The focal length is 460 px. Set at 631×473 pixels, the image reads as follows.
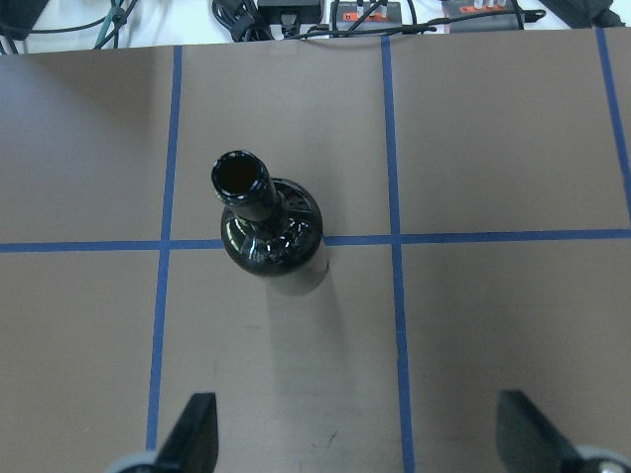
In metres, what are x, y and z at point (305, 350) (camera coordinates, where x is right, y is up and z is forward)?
(-0.010, -0.112, 0.450)

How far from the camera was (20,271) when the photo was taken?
0.487 m

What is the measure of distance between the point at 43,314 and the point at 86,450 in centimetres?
14.3

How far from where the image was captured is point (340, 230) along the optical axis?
18.76 inches

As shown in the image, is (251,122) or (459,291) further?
(251,122)

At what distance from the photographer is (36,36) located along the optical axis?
0.636 metres

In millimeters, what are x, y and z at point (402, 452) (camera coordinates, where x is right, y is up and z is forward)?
(80, -200, 423)

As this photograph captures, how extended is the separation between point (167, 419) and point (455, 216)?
1.148ft

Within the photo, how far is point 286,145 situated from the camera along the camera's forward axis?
503 millimetres

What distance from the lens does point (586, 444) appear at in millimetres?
415

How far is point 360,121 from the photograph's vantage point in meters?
0.504

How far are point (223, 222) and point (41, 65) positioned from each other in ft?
1.311

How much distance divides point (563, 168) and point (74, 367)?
53.9 cm

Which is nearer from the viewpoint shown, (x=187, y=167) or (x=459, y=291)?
(x=459, y=291)

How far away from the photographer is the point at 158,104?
1.719ft

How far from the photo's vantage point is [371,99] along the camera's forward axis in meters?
0.509

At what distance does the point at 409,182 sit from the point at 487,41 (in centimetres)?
19.4

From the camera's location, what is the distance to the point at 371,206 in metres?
0.480

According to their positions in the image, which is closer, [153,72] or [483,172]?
[483,172]

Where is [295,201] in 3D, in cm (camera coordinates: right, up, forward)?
(-1.4, 2.4, 31.2)

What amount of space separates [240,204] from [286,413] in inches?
10.99
